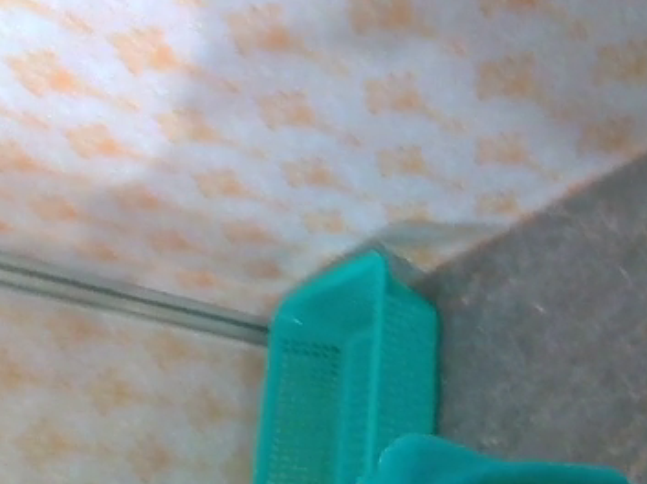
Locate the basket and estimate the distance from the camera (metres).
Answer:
[339, 404], 0.939 metres

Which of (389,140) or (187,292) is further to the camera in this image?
(187,292)

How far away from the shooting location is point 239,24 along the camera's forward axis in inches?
21.29

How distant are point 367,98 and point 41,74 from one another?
26.4cm

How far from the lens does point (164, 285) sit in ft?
3.11

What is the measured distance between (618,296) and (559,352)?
80mm

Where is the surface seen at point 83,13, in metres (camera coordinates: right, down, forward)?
(-0.172, -0.166, 0.541)

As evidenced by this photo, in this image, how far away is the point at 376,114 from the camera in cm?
62.0

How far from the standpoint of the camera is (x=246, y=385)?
100.0 centimetres

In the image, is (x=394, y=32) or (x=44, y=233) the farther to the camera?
(x=44, y=233)

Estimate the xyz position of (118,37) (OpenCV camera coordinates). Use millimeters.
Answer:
(-153, -154, 559)

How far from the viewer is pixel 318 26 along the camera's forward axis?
53.7 cm

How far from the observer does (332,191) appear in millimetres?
731

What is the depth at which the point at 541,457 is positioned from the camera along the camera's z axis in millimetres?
627

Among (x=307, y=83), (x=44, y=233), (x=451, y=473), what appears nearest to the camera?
(x=451, y=473)

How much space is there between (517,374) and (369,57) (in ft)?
1.10

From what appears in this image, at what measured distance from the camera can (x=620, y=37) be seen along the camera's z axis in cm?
52.1

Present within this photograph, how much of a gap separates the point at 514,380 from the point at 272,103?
348 millimetres
